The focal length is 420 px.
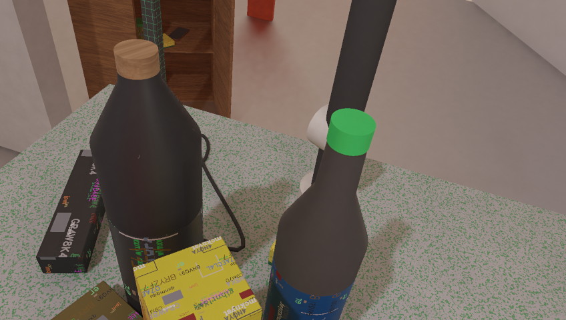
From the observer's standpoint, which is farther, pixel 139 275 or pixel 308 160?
pixel 308 160

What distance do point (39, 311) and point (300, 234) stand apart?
332 mm

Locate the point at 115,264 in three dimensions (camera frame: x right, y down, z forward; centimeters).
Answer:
(-20.6, 12.8, 52.1)

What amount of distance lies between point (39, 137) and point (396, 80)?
6.897 feet

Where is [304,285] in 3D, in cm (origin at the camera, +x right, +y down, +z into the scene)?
(1.8, 10.1, 34.3)

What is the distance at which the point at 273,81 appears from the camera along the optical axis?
2.643 meters

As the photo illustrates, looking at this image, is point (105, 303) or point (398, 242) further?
point (398, 242)

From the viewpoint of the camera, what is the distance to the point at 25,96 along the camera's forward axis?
1.674 metres

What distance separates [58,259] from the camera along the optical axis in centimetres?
48.4

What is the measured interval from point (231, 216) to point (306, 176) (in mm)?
124

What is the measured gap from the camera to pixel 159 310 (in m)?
0.277

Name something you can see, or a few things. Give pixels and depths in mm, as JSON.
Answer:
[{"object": "bottle", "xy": [147, 165], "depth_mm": 318}, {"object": "box", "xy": [74, 222], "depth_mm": 520}]

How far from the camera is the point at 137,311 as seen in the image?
462mm

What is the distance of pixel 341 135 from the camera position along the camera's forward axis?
0.892 ft

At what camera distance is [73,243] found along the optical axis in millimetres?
497

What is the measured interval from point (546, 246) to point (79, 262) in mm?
635

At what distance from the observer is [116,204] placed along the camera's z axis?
1.138 feet

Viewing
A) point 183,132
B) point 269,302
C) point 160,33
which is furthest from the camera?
point 160,33
